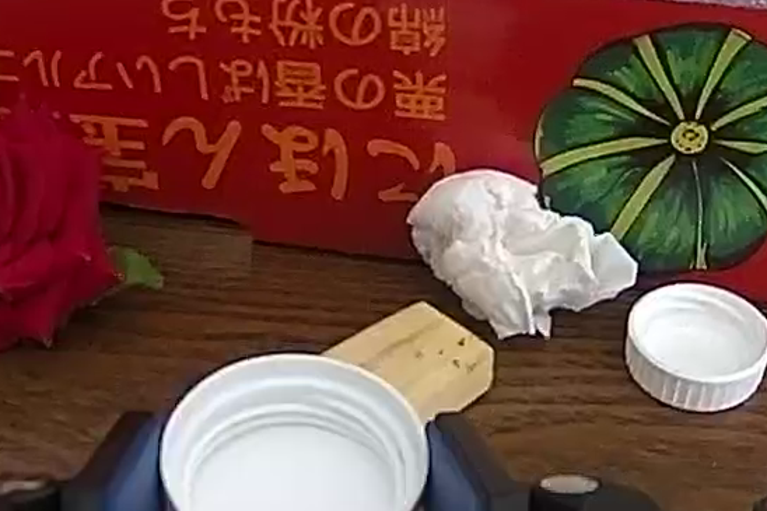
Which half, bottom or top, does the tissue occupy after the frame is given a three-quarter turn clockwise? top
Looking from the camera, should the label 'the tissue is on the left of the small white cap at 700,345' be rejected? no
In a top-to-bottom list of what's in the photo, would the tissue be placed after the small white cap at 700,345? no
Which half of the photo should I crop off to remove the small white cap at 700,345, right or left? right
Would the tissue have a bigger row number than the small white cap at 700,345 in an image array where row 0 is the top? no
